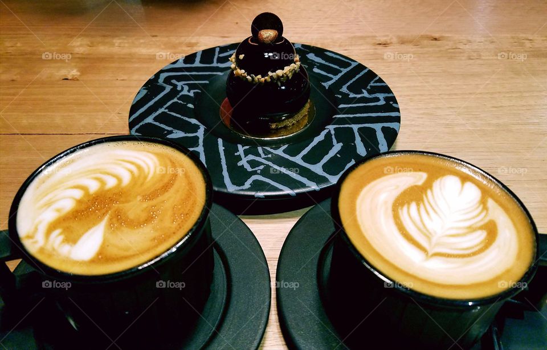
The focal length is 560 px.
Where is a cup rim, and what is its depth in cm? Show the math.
Location: (417, 293)
Edge pixels: (334, 194), (529, 281)
Size in pixels = √((529 − 334)² + (281 − 194)²) = 214 px
Actual size ≈ 8.1 cm
Depth = focal length × actual size ÷ size in pixels = 560 × 8.1 ÷ 214 = 21.2 cm
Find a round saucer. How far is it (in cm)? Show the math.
Location: (270, 160)
Edge pixels: (129, 121), (395, 135)
Size in pixels = √((395 − 129)² + (135 − 121)²) = 266 px
Actual size ≈ 17.2 cm
Depth = focal length × actual size ÷ size in pixels = 560 × 17.2 ÷ 266 = 36.2 cm
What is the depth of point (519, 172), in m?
0.338
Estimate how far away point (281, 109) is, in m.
0.361
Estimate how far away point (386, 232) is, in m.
0.239
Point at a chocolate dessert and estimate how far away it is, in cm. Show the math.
Location: (268, 82)
Edge pixels: (263, 13), (271, 136)
Size in pixels = √((271 − 263)² + (136 − 13)²) = 123 px
Actual size ≈ 7.9 cm
Depth = focal length × actual size ÷ size in pixels = 560 × 7.9 ÷ 123 = 36.0 cm
